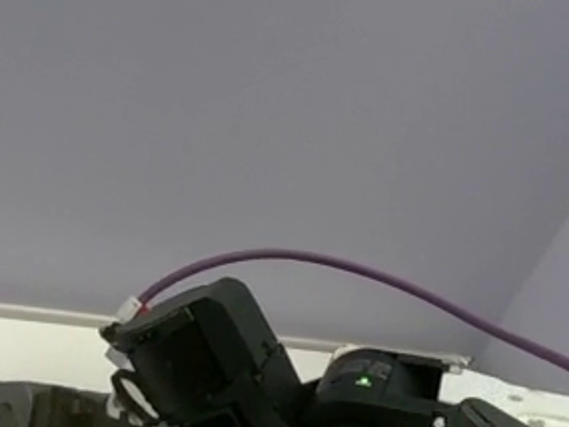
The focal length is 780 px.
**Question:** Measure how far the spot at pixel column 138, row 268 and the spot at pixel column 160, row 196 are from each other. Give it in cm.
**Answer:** ~9 centimeters

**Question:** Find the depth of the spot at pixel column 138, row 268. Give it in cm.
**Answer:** Maybe 85 centimeters.

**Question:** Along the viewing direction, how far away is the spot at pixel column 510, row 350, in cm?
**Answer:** I'd say 113 centimeters.

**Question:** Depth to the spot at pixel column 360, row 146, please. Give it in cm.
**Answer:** Maybe 89 centimeters.

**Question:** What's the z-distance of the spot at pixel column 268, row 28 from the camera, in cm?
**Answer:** Around 79 centimeters.

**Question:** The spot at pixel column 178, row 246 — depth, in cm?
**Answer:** About 86 centimeters.

